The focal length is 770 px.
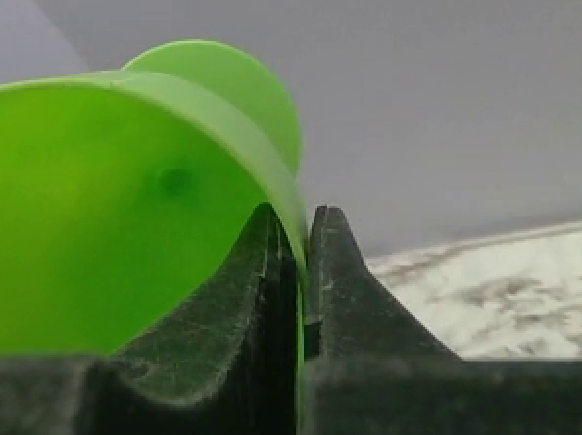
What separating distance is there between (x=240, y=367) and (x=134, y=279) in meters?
0.119

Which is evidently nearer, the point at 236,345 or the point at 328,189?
the point at 236,345

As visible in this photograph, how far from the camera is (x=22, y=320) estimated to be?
17.2cm

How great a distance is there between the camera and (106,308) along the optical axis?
0.609 feet

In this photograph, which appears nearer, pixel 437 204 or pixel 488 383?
pixel 488 383

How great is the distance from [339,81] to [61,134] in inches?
26.82

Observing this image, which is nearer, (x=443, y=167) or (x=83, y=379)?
(x=83, y=379)

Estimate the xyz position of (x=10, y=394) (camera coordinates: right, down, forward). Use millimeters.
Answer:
(-12, 7, 34)

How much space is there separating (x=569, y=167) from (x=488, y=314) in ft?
0.557

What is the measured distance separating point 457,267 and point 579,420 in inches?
33.67

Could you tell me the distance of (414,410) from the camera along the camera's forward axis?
0.107ft

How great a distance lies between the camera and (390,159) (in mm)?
878

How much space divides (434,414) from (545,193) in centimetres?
81.8

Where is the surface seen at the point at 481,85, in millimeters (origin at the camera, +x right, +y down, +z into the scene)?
(190, -132, 748)

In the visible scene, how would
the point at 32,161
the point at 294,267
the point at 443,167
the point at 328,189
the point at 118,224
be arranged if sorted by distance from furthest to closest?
the point at 328,189
the point at 443,167
the point at 118,224
the point at 32,161
the point at 294,267

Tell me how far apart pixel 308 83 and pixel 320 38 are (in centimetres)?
6.6

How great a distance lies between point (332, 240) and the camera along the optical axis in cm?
12.0

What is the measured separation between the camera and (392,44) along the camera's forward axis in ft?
2.506

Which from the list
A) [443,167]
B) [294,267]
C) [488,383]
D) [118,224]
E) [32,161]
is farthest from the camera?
[443,167]

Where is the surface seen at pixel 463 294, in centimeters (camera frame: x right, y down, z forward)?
(18.4, 8.1, 82.3)

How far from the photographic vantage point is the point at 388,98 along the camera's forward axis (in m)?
0.817

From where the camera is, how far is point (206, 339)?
0.281ft

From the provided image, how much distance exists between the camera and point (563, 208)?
0.808 metres
